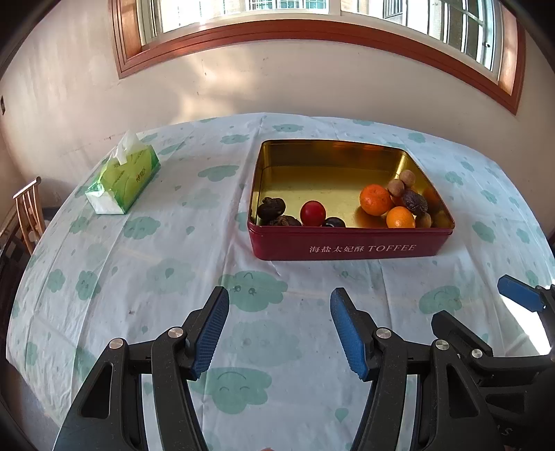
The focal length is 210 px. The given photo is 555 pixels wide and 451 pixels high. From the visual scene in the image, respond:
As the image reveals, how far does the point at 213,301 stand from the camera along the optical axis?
9.6 centimetres

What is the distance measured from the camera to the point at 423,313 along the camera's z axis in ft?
0.573

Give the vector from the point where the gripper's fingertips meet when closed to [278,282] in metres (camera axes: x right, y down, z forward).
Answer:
(-0.001, 0.013, 0.078)

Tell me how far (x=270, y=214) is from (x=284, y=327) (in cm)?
11.9

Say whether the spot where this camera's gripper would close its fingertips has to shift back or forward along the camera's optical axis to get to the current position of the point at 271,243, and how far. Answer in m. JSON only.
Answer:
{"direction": "forward", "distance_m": 0.072}

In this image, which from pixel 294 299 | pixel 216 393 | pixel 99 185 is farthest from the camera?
pixel 99 185

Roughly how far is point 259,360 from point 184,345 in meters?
0.113

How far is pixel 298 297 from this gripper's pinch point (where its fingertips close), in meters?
0.074

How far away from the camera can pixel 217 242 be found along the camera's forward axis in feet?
0.792

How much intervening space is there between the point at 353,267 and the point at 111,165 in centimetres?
39.5

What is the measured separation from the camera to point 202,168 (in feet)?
1.133

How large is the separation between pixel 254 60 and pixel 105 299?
66.8 cm

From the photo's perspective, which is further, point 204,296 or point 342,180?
point 342,180

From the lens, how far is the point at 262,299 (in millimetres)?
197

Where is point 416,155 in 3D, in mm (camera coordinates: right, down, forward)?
(299, -172, 374)

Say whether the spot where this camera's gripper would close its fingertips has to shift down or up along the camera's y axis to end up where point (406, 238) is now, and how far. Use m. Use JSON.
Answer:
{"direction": "up", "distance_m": 0.031}

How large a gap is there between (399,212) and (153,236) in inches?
12.32

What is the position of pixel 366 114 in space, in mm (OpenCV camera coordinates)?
(276, -379, 554)

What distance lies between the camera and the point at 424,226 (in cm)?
22.8

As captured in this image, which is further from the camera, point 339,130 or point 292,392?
point 339,130

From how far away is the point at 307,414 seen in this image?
12.7cm

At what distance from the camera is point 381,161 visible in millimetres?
312

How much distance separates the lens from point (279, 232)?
191mm

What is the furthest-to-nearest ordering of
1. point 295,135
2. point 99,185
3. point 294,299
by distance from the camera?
point 295,135 > point 99,185 > point 294,299

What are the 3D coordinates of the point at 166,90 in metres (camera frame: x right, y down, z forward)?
(-0.391, -0.502, 0.543)

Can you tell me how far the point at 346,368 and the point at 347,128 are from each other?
0.479 m

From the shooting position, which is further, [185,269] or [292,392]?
[185,269]
